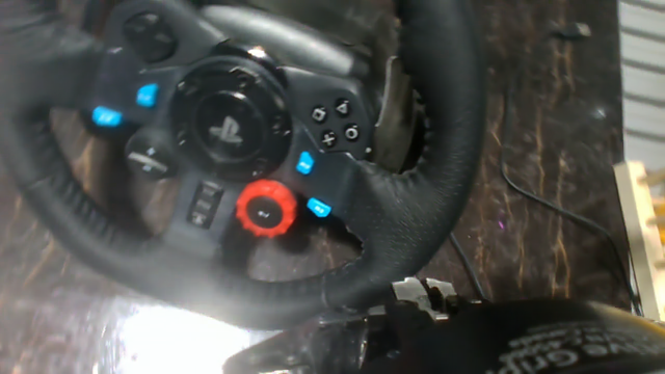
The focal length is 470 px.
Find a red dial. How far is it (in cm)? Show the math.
Position in the image: (266, 204)
Edge pixels: (241, 193), (291, 223)
Size in pixels = sqrt((291 - 241)^2 + (223 - 193)^2) = 58 px
Physical size: about 3.4 cm
Depth = focal length * physical size / size in pixels = 470 * 3.4 / 58 = 27.6 cm
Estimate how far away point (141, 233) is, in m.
0.394
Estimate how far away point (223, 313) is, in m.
0.307
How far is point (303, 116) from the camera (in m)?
0.259
